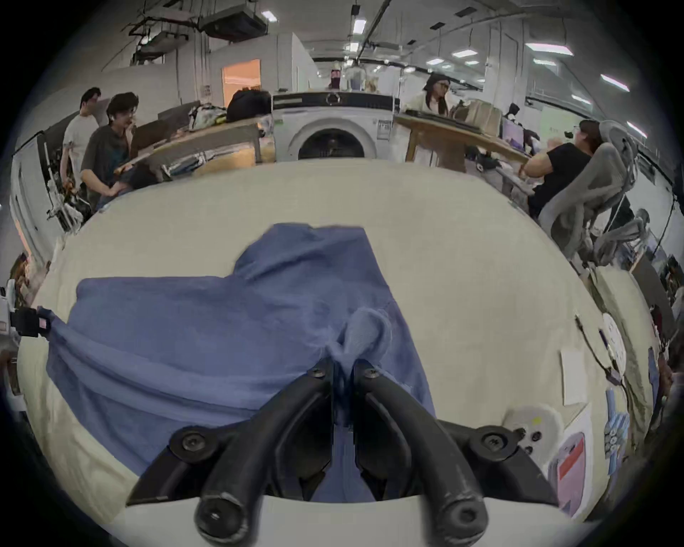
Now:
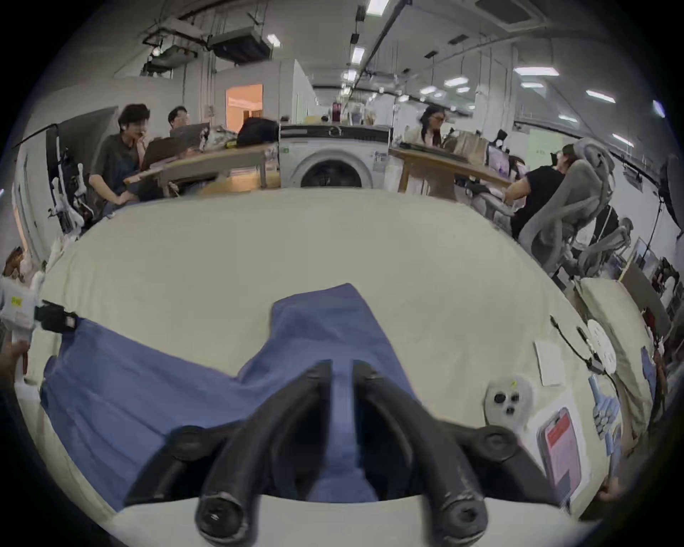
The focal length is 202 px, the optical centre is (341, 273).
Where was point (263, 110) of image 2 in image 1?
[261, 85]
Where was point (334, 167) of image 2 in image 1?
[334, 137]
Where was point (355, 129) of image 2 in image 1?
[355, 95]
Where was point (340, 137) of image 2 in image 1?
[338, 105]
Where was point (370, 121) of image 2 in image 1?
[372, 88]
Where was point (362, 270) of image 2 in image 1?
hidden
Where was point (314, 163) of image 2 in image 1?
[312, 133]
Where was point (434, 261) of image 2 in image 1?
[448, 243]
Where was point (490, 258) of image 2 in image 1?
[510, 240]
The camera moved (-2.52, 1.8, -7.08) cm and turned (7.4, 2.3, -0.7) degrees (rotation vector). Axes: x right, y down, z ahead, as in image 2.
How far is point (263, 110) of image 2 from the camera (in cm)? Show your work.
In image 1: (261, 85)
Lens distortion: too large to triangulate
Depth: about 401.2 cm
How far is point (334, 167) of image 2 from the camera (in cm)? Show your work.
In image 1: (334, 137)
Lens distortion: too large to triangulate
Depth: about 100.7 cm
